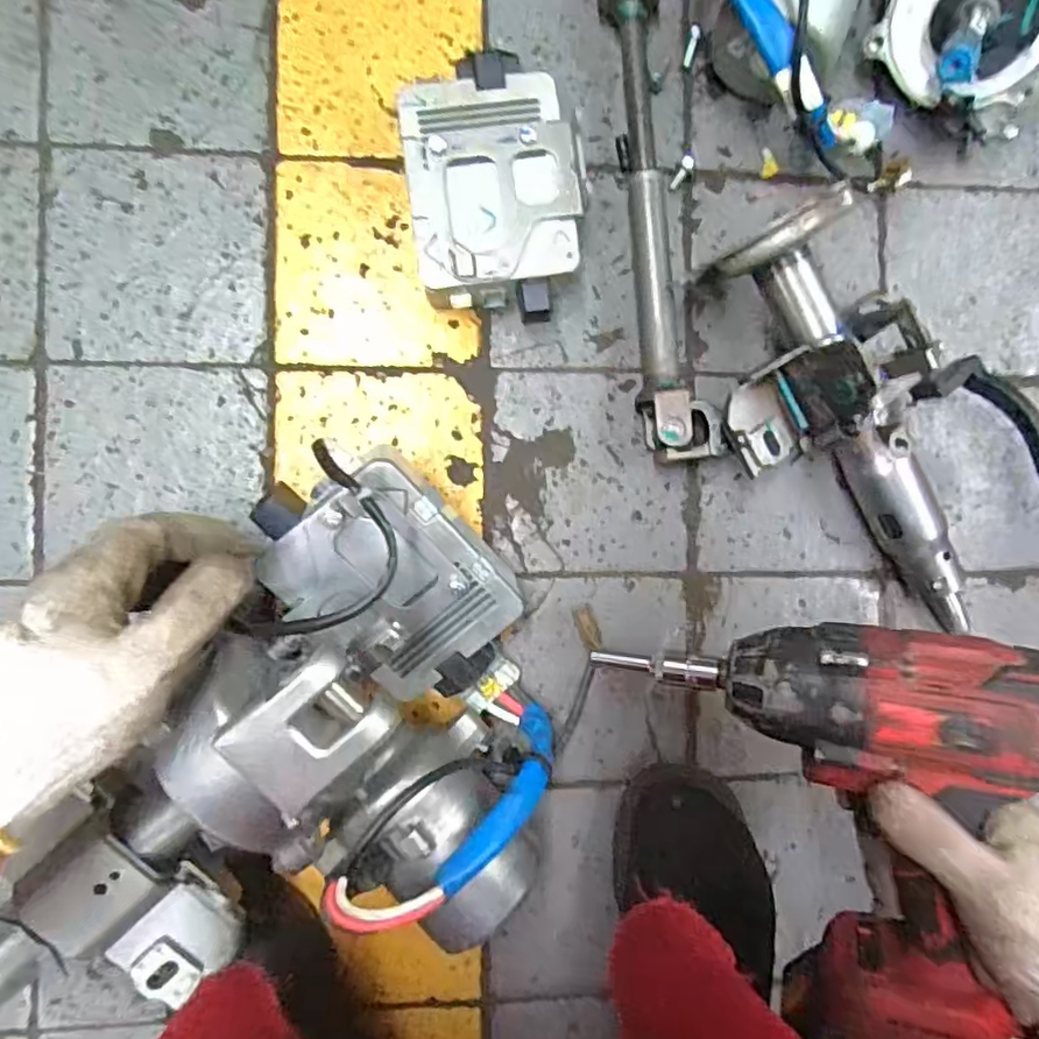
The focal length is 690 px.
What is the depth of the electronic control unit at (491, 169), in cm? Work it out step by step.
Edges: (491, 49), (526, 322)
Physical span ≈ 19.0 cm
Apparent span = √((526 − 491)² + (322 − 49)²) = 275 px
Depth = focal length × physical span ÷ apparent span = 690 × 19.0 ÷ 275 = 47.7 cm
